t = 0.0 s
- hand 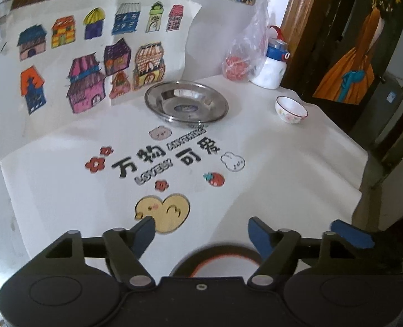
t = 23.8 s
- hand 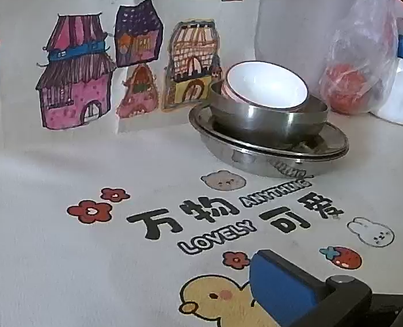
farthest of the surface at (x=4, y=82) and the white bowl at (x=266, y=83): the white bowl at (x=266, y=83)
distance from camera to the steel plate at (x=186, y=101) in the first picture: 42.5 cm
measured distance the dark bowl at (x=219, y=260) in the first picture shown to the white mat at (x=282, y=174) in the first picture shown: 22.5 cm
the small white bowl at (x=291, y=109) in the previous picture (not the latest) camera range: 48.3 cm
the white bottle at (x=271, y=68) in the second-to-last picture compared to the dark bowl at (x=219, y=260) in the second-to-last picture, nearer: the dark bowl
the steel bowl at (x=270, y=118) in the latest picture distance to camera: 38.3 cm
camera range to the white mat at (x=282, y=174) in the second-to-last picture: 34.8 cm
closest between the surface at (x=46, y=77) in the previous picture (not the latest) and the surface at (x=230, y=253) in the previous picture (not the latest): the surface at (x=230, y=253) in the previous picture (not the latest)
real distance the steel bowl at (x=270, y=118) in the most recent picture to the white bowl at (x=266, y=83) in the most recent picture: 6.6 cm
